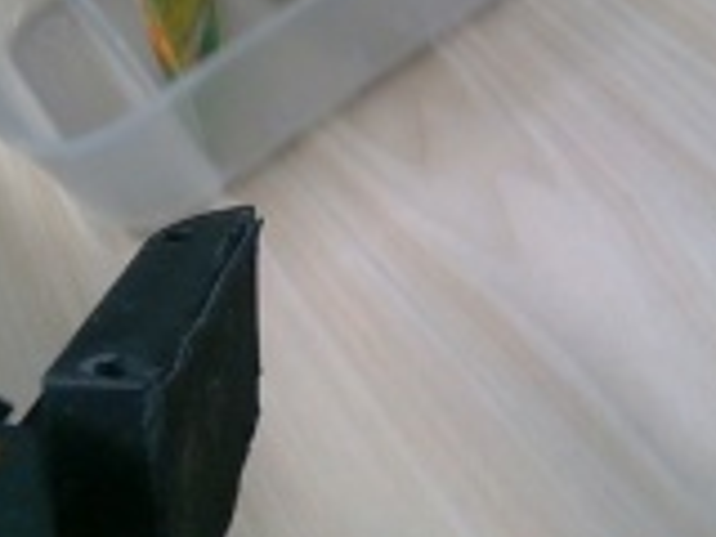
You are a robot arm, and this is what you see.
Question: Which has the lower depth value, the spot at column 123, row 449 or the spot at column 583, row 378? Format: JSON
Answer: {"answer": "spot at column 123, row 449"}

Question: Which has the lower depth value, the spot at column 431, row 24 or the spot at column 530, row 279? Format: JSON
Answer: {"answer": "spot at column 530, row 279"}

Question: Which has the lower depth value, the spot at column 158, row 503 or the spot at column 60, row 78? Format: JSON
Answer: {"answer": "spot at column 158, row 503"}

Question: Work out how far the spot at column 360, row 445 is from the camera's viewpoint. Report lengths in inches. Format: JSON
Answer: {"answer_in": 9.1}

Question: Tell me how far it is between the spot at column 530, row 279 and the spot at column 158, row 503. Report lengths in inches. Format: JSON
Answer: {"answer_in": 7.1}

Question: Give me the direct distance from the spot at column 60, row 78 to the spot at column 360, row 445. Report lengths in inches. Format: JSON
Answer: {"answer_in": 6.9}

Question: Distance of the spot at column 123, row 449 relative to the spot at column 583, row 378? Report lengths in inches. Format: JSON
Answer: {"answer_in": 6.7}

